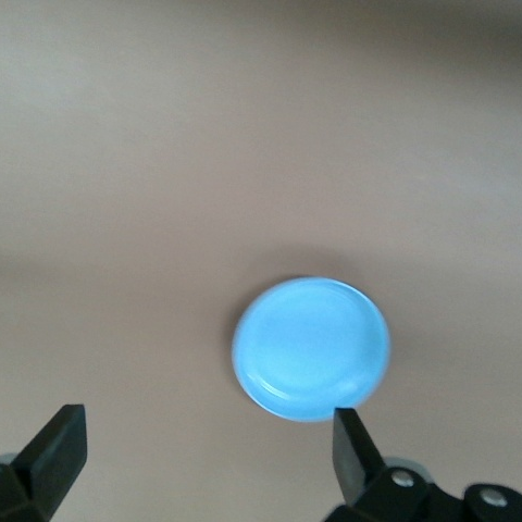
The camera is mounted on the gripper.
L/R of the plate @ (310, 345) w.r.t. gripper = right
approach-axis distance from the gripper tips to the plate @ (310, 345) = 38.5 cm
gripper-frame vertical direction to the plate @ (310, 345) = down
